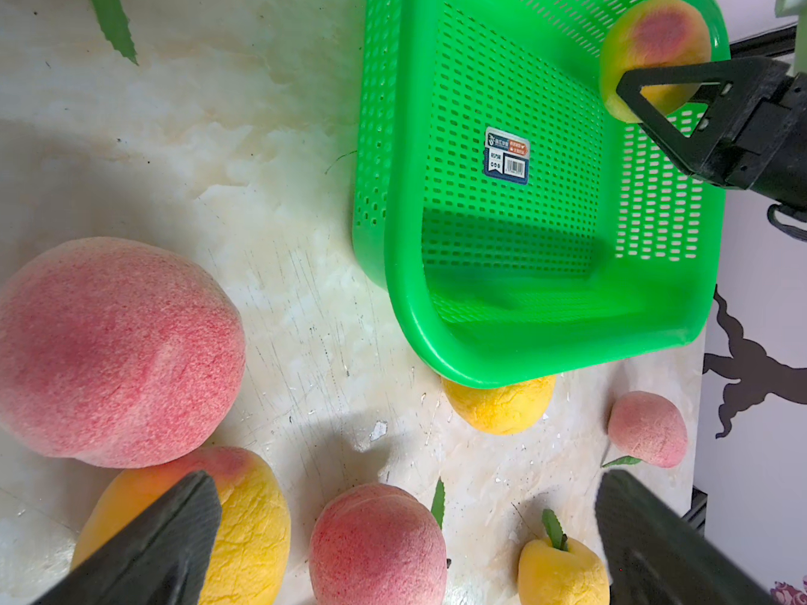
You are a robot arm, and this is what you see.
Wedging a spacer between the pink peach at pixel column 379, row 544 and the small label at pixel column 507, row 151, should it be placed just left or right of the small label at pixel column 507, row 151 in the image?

left

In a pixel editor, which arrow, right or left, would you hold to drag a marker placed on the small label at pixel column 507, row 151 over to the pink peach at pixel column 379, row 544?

left

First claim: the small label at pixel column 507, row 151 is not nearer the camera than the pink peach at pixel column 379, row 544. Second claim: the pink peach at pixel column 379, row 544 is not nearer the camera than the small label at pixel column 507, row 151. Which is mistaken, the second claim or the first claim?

the second claim

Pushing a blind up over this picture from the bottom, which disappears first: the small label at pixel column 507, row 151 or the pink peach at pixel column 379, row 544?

the pink peach

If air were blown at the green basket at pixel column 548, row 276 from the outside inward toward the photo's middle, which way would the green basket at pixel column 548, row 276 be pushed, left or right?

left

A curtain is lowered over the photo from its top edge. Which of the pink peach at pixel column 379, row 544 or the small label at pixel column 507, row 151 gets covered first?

the small label

